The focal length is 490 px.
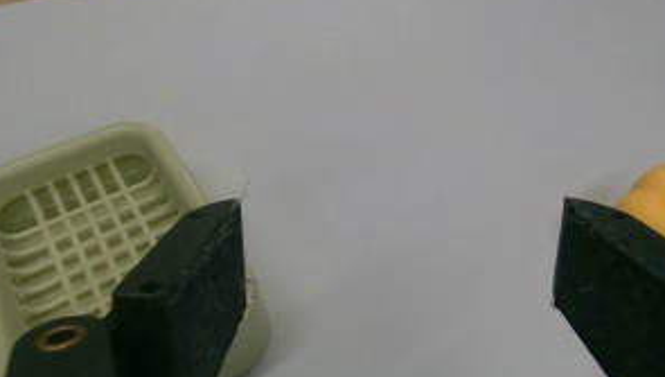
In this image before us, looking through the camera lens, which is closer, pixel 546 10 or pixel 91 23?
pixel 91 23

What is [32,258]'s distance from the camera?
0.20 metres

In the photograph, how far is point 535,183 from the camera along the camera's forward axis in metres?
0.25

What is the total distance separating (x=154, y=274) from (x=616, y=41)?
36.5 cm

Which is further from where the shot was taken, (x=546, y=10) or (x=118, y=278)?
(x=546, y=10)

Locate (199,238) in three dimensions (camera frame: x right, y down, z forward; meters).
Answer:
(-0.022, 0.008, 0.084)

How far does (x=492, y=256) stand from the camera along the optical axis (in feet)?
0.72

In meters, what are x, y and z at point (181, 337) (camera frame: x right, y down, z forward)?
(-0.022, 0.021, 0.070)

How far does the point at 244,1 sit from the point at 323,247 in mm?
219

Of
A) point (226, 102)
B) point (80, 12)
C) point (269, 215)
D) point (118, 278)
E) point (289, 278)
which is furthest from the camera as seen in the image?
point (80, 12)

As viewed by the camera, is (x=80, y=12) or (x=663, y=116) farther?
(x=80, y=12)

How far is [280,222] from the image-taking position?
23.1 centimetres

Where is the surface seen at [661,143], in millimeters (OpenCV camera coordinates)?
(188, -26, 272)

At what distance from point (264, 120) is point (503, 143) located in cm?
13.3

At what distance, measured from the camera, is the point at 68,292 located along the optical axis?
187 millimetres

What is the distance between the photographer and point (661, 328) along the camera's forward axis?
7.0 cm

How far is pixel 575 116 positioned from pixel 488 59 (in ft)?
0.22

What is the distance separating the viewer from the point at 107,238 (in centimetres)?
20.3

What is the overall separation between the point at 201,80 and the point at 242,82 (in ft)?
0.08

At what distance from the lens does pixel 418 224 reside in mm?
231

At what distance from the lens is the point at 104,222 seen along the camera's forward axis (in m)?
0.21

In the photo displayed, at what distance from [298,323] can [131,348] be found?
0.13 metres

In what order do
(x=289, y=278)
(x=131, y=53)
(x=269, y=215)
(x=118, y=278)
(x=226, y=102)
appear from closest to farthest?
1. (x=118, y=278)
2. (x=289, y=278)
3. (x=269, y=215)
4. (x=226, y=102)
5. (x=131, y=53)
